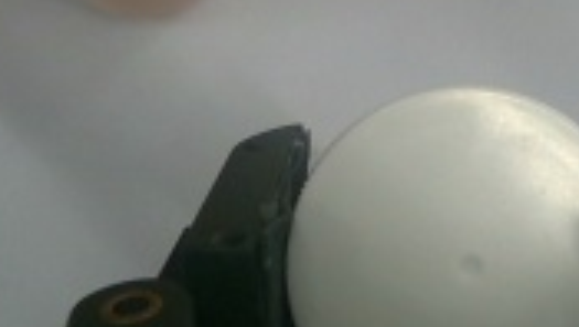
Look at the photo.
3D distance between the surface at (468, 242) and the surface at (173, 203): 14 cm
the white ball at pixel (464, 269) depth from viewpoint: 8 cm
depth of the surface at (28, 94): 21 cm
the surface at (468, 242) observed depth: 8 cm
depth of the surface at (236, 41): 21 cm
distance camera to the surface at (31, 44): 21 cm
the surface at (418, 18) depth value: 21 cm
